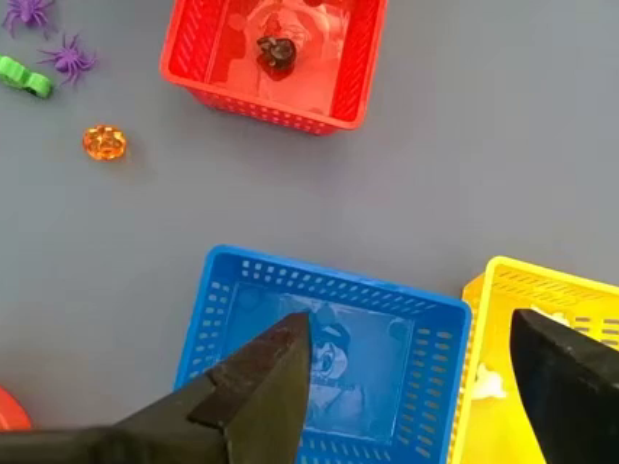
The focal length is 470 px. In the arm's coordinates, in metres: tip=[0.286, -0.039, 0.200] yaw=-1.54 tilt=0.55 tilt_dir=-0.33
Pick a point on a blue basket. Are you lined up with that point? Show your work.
Blue basket: pixel (323, 369)
Where the gripper would land: (312, 334)
Gap right in the image ≈ 0.007 m
Gap up in the image ≈ -0.022 m
Image right, in the arm's axes = (cos(yaw), sin(yaw)) = (cos(-1.54), sin(-1.54)) = (0.031, -1.000)
Image up, in the arm's axes = (-sin(yaw), cos(yaw)) = (1.000, 0.031)
Move = gap right × image right + gap up × image up = 0.007 × (0.031, -1.000) + (-0.022) × (1.000, 0.031) = (-0.022, -0.008) m
New position = tip + move = (0.286, -0.039) + (-0.022, -0.008) = (0.264, -0.047) m
Length of the move = √((-0.022)² + (-0.008)²) = 0.023 m
Lined up (within 0.02 m)? 0.023 ≥ 0.02, so no
